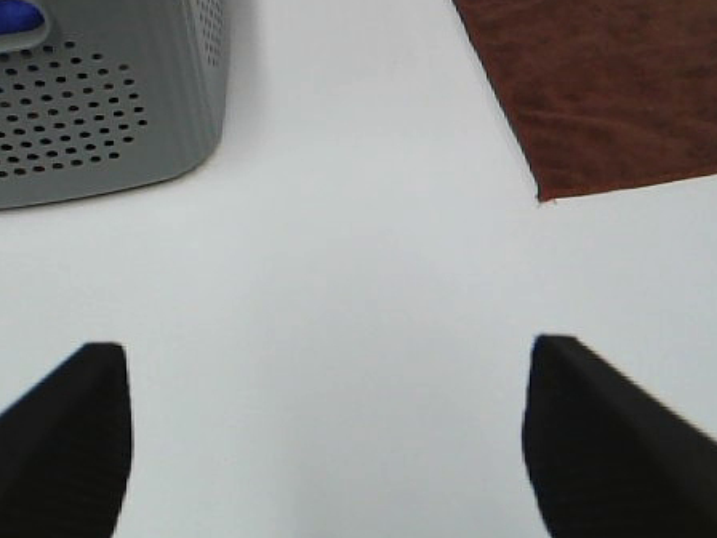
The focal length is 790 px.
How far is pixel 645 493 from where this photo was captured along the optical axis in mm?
87

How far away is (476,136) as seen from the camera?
485 mm

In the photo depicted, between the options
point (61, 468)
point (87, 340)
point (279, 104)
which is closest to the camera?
point (61, 468)

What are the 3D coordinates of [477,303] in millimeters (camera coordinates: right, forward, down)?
(62, 420, 18)

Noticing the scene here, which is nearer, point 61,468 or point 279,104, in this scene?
point 61,468

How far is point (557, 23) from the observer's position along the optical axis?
1.762 feet

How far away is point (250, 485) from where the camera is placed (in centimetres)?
37.0

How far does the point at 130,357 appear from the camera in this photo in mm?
406

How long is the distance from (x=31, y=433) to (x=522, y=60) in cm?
47.9

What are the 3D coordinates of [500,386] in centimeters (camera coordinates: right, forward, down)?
(6.8, 39.5, 5.6)

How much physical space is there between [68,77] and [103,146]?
53 millimetres

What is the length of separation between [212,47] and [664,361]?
296 mm

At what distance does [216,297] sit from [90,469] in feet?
1.063

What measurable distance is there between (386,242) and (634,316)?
0.436 feet

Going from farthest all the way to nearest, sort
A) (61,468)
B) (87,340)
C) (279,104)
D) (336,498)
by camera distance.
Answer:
1. (279,104)
2. (87,340)
3. (336,498)
4. (61,468)

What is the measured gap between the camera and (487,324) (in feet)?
1.356

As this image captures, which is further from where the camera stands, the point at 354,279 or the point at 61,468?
the point at 354,279

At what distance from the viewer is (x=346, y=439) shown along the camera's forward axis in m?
0.381

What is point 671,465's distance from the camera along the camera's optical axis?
8.6cm

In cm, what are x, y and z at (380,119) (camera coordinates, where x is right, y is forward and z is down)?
(1.4, 49.5, -9.5)

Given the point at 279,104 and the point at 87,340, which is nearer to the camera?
the point at 87,340

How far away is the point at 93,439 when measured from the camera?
104mm

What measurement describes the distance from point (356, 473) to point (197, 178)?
0.658 ft
